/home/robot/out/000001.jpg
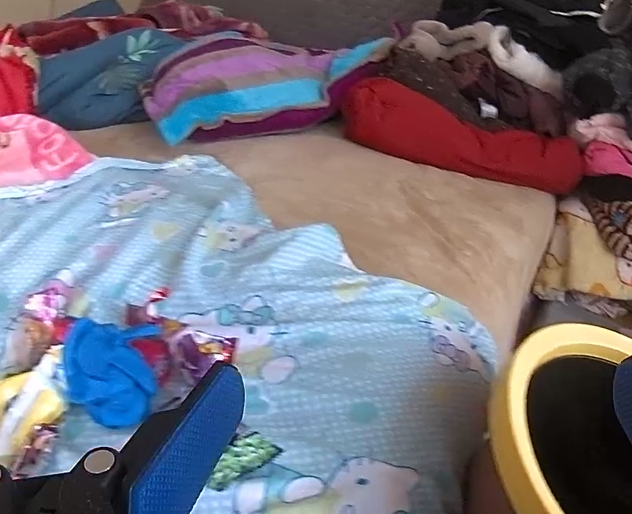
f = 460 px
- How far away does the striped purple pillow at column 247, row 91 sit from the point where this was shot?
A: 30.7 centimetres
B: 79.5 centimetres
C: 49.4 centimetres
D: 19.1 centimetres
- B
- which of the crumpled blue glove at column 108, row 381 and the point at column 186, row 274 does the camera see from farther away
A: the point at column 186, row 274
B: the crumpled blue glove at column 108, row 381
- A
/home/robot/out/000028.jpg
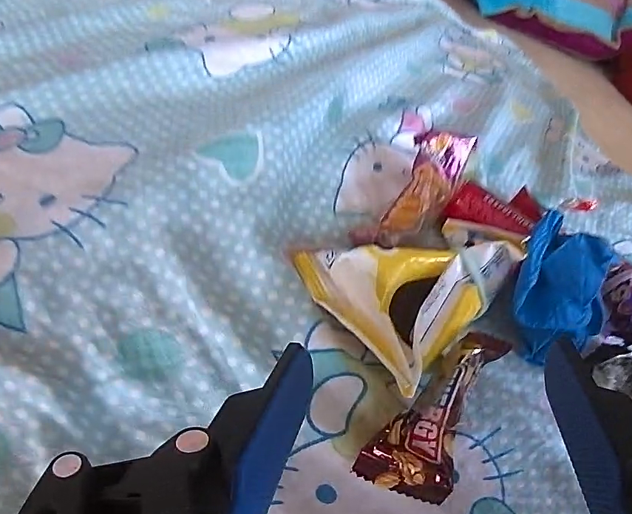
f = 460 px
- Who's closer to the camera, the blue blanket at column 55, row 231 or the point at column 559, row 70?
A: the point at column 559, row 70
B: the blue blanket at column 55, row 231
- B
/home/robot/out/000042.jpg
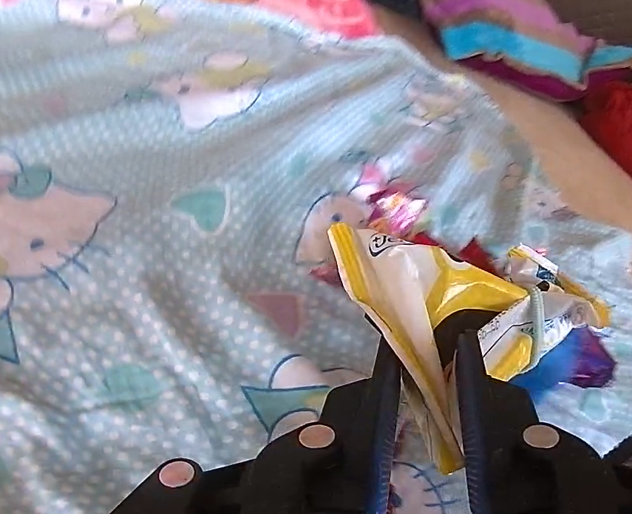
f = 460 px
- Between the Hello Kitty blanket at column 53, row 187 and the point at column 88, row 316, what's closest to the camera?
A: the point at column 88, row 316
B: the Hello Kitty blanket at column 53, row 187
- A
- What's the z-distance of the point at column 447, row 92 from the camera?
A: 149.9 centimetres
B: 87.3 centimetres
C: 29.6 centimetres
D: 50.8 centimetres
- D
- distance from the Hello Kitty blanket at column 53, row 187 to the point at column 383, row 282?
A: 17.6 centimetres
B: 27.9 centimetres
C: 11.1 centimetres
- A
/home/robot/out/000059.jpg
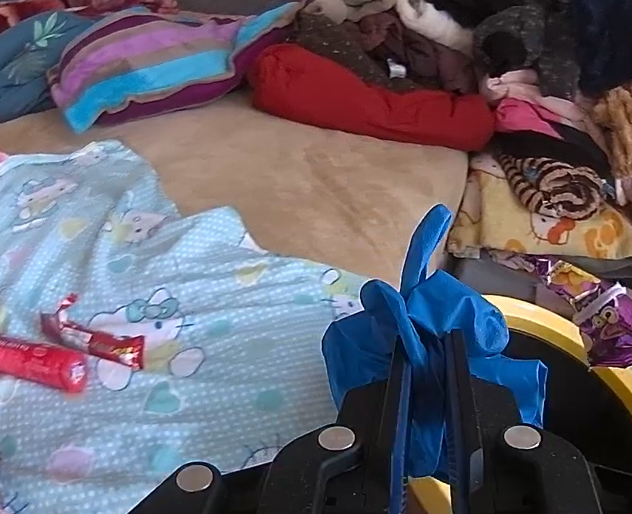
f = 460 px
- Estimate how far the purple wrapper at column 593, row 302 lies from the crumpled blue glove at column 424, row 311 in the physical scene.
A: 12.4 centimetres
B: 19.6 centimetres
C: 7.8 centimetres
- A
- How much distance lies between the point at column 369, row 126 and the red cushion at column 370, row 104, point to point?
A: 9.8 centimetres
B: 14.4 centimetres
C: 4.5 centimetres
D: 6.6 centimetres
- C
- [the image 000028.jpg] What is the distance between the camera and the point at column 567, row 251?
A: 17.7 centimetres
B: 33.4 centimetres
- A
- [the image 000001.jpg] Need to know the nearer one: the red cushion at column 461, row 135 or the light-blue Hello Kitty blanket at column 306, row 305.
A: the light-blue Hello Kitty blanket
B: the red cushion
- A
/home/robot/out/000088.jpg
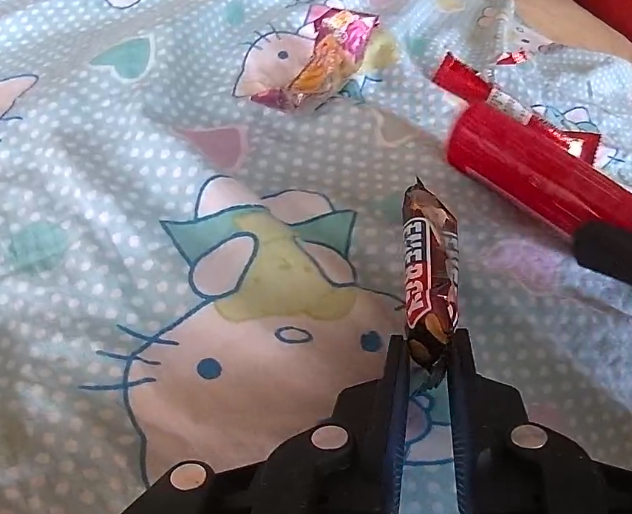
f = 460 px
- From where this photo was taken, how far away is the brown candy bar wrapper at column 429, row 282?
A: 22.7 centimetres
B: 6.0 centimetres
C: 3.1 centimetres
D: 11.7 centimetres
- D
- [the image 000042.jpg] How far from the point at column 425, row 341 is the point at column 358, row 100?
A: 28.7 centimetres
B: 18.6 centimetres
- A
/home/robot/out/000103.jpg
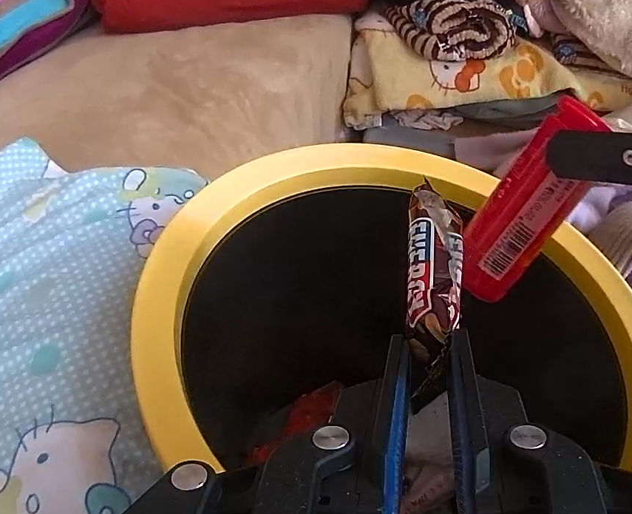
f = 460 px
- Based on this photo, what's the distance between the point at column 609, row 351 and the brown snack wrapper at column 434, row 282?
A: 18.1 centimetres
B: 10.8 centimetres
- A
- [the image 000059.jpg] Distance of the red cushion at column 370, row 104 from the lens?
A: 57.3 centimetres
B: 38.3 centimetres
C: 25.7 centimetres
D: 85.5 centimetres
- D
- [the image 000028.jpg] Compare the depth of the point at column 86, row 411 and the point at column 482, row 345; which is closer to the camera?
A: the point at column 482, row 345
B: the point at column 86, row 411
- B
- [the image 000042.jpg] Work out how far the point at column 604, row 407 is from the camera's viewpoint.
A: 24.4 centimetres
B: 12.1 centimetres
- A
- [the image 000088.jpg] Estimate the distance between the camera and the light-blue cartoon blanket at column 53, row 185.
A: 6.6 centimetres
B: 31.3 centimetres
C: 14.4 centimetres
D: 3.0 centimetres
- C
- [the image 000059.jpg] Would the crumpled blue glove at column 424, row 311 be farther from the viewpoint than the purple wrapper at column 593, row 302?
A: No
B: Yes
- A
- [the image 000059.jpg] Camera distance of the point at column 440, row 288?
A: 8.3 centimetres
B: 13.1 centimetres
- B
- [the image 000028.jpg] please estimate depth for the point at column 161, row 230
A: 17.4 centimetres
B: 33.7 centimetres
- A
